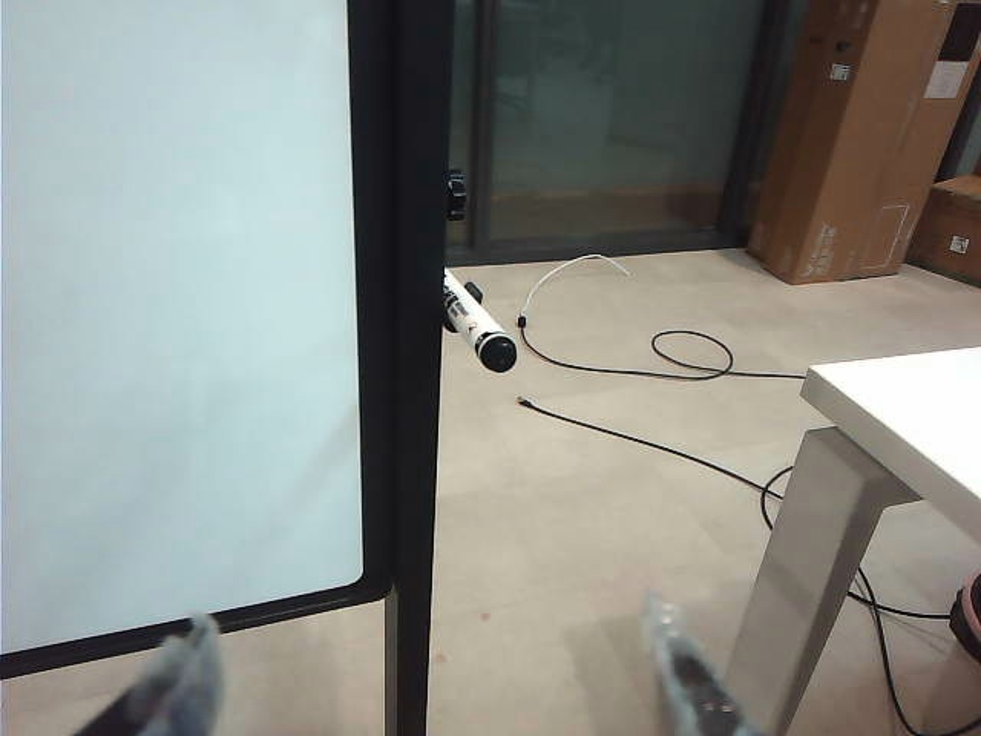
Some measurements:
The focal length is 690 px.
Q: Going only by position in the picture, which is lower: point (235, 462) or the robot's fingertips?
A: The robot's fingertips
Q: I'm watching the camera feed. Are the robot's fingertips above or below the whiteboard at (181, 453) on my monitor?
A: Below
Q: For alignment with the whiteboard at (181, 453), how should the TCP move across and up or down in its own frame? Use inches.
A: 5.4 in left, 4.6 in down
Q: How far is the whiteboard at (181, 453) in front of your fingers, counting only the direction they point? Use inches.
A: Around 7.2 in
